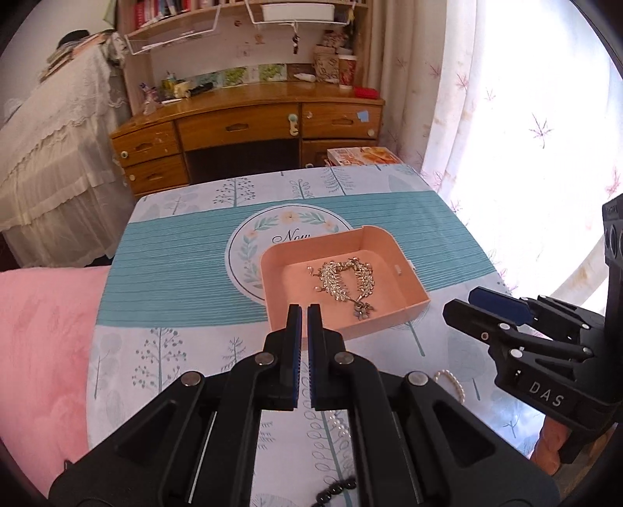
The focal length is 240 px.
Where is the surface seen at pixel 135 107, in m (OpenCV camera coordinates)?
(-0.881, -0.711, 0.854)

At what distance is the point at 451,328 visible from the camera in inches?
10.23

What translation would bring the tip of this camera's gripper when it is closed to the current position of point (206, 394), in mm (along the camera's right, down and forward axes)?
(-33, 15, -67)

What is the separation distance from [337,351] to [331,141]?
973 millimetres

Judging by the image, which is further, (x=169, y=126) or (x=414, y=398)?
(x=169, y=126)

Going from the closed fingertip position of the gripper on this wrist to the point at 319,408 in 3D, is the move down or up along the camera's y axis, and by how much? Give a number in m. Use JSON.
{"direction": "down", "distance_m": 0.020}

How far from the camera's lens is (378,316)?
0.23m

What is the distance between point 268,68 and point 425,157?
102.4 cm

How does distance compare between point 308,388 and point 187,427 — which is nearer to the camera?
point 187,427

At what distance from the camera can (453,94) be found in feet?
1.60

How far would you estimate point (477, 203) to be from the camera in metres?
0.48

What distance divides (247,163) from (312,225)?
705 mm

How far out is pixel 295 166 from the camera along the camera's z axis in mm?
1016

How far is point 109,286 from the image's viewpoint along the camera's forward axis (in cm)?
29.7

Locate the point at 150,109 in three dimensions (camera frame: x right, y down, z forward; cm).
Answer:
(-73.6, -64.0, 82.2)

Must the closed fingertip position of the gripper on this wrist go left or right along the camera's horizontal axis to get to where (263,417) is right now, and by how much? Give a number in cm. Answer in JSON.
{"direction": "left", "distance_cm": 4.3}

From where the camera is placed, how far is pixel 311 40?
985 mm

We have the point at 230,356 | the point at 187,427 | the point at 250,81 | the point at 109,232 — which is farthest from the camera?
the point at 250,81

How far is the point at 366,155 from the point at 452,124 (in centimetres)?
33.2

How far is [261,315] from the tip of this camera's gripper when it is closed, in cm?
16.9

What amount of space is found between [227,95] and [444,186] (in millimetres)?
957

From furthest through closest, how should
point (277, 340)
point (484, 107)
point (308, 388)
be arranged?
point (484, 107), point (308, 388), point (277, 340)

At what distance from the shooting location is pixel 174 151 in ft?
2.78

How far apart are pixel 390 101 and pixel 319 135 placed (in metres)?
0.36

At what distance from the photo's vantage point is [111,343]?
234 mm

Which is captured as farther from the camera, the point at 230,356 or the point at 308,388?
the point at 230,356

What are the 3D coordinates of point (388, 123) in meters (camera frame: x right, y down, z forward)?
(0.369, -0.538, 0.920)
